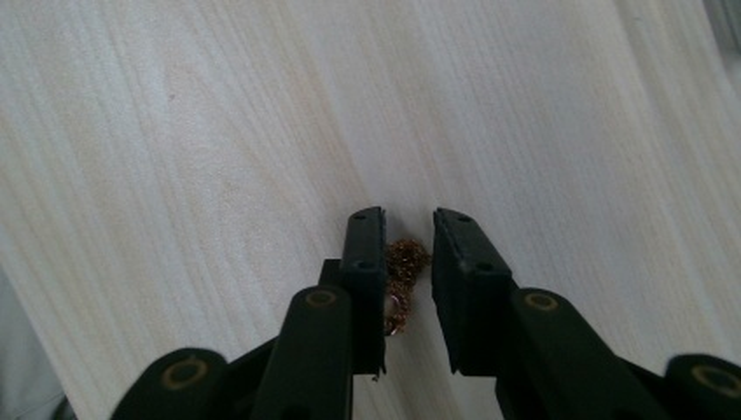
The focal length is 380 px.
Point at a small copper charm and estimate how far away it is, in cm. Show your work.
Position in the image: (408, 258)
Edge pixels: (406, 319), (408, 241)
Size in the image = √((408 - 406)² + (319 - 241)²) = 78 px
Physical size ≈ 2.4 cm
Depth = focal length × physical size / size in the image = 380 × 2.4 / 78 = 11.7 cm
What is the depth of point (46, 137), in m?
0.108
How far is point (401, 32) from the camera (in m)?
0.109
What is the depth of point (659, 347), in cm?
11.9
